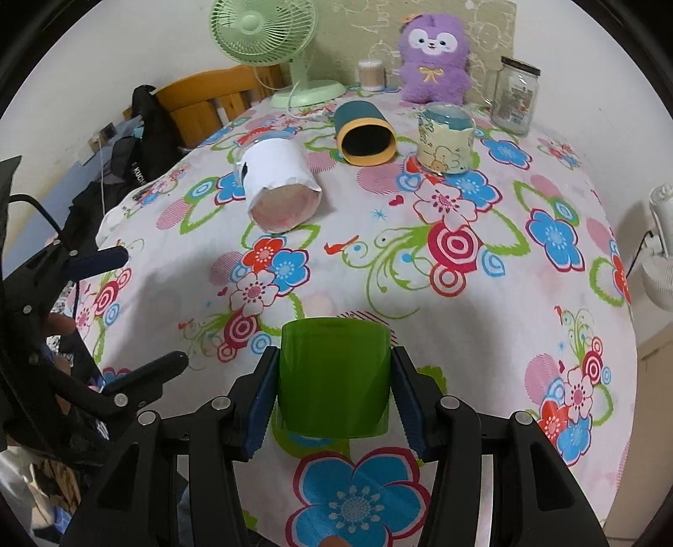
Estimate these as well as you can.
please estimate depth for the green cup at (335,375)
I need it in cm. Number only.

9.1

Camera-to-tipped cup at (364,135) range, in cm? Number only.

28.2

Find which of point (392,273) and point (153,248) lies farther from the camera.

point (153,248)

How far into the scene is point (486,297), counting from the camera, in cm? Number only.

17.2

